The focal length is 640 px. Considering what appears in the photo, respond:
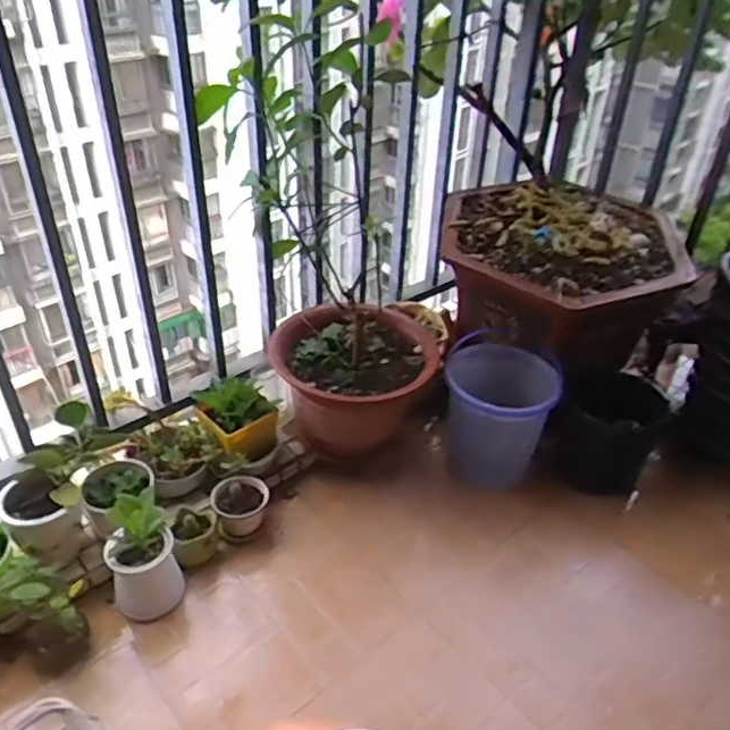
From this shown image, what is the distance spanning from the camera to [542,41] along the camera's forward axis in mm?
1317

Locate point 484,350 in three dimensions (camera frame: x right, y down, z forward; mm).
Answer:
(225, -28, 1219)

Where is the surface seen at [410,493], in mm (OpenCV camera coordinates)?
(86, 244, 1226)

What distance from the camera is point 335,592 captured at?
42.42 inches

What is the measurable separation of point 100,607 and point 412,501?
1.843 ft

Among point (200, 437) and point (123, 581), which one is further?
point (200, 437)

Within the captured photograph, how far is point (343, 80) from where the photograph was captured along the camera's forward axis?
3.324 feet

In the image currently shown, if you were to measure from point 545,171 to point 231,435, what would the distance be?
839 millimetres

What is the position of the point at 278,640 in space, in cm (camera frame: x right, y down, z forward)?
(-13.6, 43.4, 101.4)

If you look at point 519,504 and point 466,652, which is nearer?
point 466,652

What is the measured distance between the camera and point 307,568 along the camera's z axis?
3.665 feet

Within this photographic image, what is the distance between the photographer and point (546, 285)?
1.168 meters

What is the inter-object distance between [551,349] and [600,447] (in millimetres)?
292

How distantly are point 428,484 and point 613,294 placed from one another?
0.489m

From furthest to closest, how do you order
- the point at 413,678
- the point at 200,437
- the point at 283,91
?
1. the point at 200,437
2. the point at 283,91
3. the point at 413,678

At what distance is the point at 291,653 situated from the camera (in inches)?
39.04

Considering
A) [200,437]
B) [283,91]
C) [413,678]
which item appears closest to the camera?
[413,678]

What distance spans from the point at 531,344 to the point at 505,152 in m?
0.408

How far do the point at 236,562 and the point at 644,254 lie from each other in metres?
0.931

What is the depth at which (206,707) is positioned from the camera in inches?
36.90

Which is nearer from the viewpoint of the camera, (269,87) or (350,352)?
(269,87)

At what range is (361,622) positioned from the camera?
40.73 inches

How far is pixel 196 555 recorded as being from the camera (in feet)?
3.562
